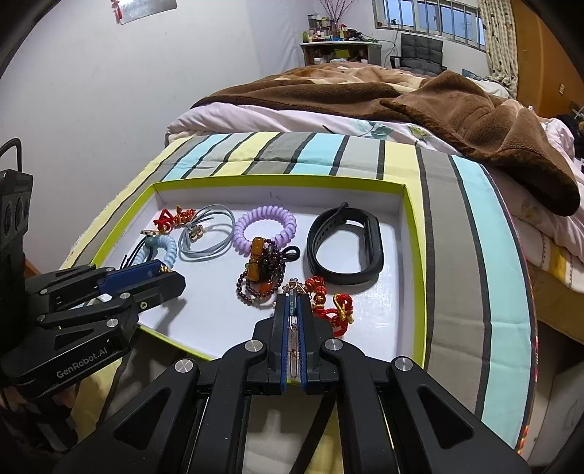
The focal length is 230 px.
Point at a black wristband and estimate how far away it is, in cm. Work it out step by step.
Position in the image: (325, 224)
Edge pixels: (306, 248), (381, 239)
Apparent span = sqrt((381 - 306)^2 + (248 - 239)^2) = 76 px
True span ≈ 5.3 cm
Distance = focal length * true span / apparent span = 230 * 5.3 / 76 = 16.0 cm
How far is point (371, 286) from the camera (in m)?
0.15
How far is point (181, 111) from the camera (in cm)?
111.0
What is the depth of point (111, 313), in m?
0.09
